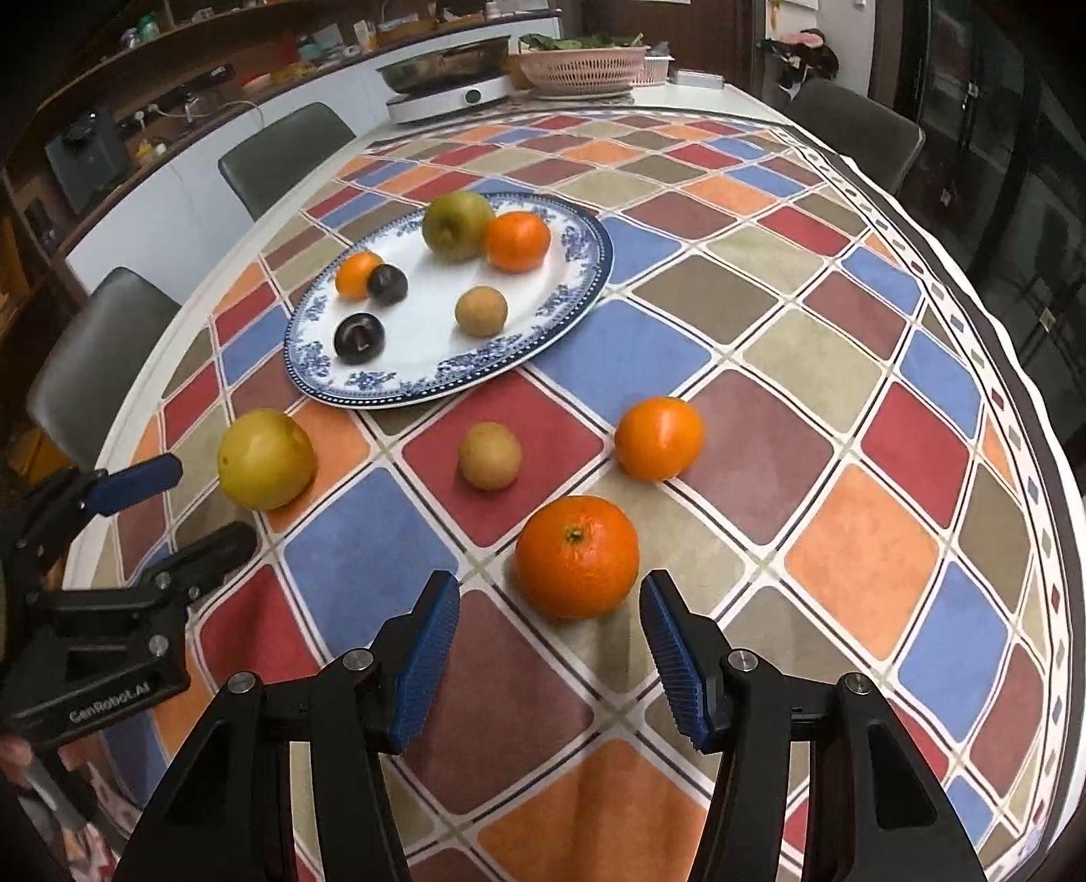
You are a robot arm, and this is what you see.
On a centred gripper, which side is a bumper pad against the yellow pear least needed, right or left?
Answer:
right
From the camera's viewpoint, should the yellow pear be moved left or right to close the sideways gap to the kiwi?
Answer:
right
